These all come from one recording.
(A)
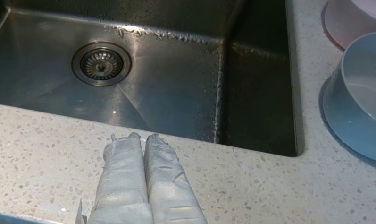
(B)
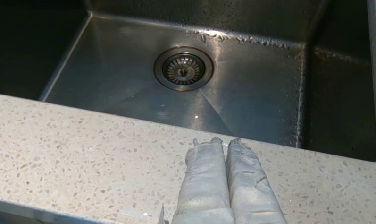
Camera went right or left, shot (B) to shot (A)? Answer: right
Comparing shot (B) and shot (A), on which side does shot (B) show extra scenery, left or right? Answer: left
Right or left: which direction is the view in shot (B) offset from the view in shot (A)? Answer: left
